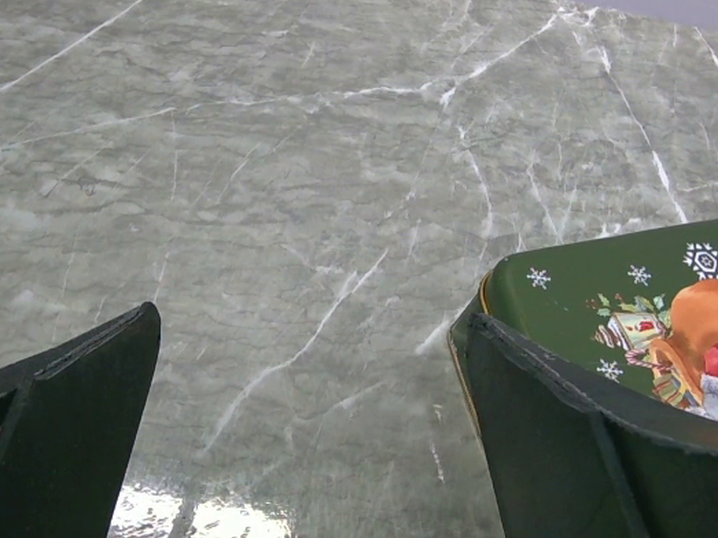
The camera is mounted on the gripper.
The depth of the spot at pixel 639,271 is 21.4 centimetres.
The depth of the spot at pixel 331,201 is 28.9 centimetres.
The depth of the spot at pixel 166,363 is 22.7 centimetres.
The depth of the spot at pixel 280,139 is 30.7 centimetres.
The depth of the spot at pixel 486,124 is 34.4 centimetres.
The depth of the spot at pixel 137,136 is 29.1 centimetres.
